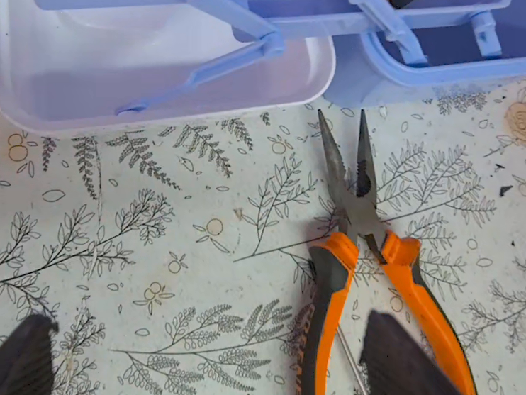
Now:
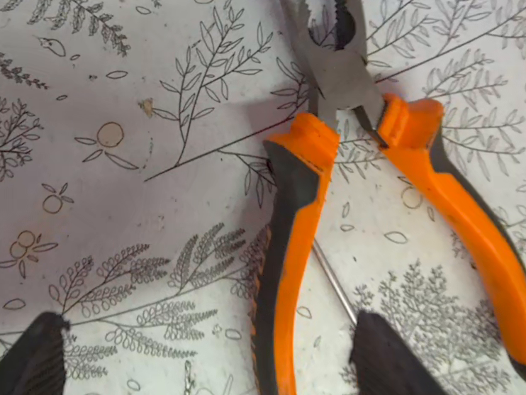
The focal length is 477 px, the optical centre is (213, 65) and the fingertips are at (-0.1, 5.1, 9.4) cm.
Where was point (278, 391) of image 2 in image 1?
out of view
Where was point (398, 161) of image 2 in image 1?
[391, 274]
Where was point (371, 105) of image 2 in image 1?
[378, 234]
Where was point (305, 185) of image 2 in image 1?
[339, 277]
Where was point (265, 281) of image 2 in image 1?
[310, 336]
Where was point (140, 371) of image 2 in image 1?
out of view
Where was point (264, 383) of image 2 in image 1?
out of view
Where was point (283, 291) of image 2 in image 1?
[322, 344]
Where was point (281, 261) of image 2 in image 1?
[322, 323]
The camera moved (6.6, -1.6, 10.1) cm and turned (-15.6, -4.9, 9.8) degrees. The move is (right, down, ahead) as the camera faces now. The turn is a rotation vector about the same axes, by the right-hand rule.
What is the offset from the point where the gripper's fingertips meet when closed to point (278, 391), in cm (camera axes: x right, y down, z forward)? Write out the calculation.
In image 1: out of view, so can't triangulate
Depth ≈ 14.1 cm
Right of the camera ≈ 1.9 cm
Down from the camera ≈ 9.0 cm
Offset = (right, down, depth) − fingertips = (1.9, 9.0, 14.1) − (-0.1, 5.1, 9.4) = (2.0, 3.9, 4.7) cm
Would closing now pinch that exact spot? no
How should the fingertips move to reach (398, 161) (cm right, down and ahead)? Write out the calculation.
In image 1: (391, 274)
Lens distortion: small, but non-square pixels can throw off triangulation
Depth ≈ 15.6 cm
Right of the camera ≈ 6.1 cm
Down from the camera ≈ 2.9 cm
Offset = (right, down, depth) − fingertips = (6.1, 2.9, 15.6) − (-0.1, 5.1, 9.4) = (6.2, -2.2, 6.2) cm
Would closing now pinch that exact spot? no
